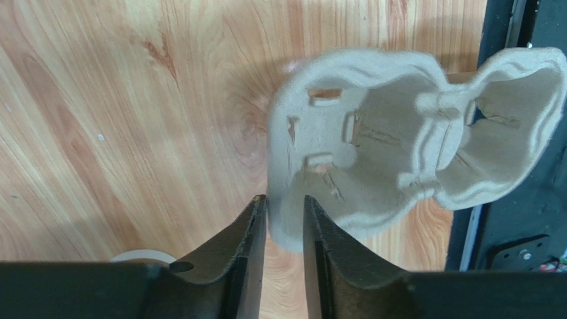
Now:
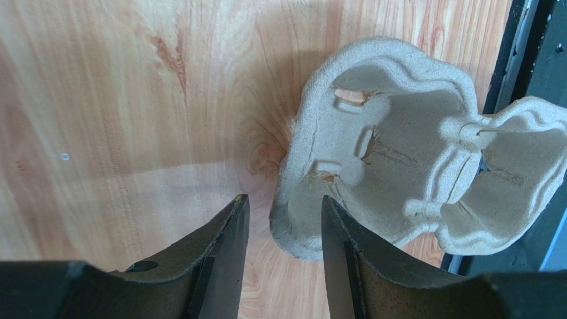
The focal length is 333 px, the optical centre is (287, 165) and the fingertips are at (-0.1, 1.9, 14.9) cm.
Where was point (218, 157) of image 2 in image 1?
[213, 128]
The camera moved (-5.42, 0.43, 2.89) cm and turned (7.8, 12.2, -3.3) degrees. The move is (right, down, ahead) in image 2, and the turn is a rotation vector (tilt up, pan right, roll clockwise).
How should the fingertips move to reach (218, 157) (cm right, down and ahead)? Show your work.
Match in image 1: (213, 128)
Lens distortion: small
Without the rotation = (213, 128) rotated by (-7.8, -12.2, 3.3) degrees = (136, 166)
Parallax in x = 136 − 218 = -82 px
Pixels from centre = 136 − 287 = -151 px
Depth = (focal length × move right − pixels from centre × move ahead) ÷ parallax = (333 × (-5.42) − (-151) × 2.89) ÷ (-82) = (-1804.86 − (-436.39)) ÷ (-82) = -1368.47 ÷ (-82) = 16.7 cm
Right of the camera = (x − centre x) × depth ÷ focal length = (218 − 287) × 16.7 ÷ 333 = -3.5 cm
Down from the camera = (y − centre y) × depth ÷ focal length = (157 − 165) × 16.7 ÷ 333 = -0.4 cm
From the fingertips = (right, down, depth) − fingertips = (-3.5, -0.4, 16.7) − (-0.1, 1.9, 14.9) = (-3.4, -2.3, 1.8) cm
Between the fingers? no
